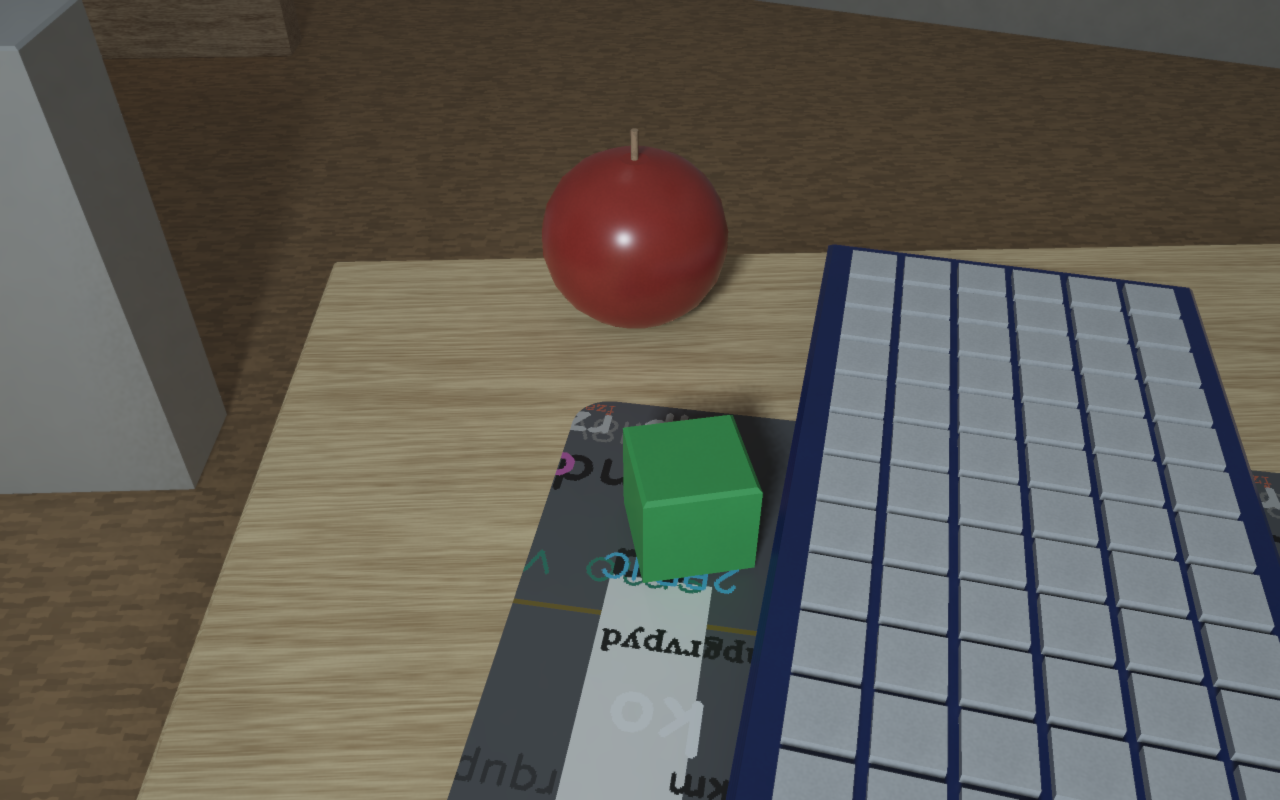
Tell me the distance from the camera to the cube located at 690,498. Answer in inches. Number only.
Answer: 10.0
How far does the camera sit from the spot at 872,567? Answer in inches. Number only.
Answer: 10.1
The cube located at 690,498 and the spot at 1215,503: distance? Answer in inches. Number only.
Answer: 5.7
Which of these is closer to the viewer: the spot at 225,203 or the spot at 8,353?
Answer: spot at 8,353
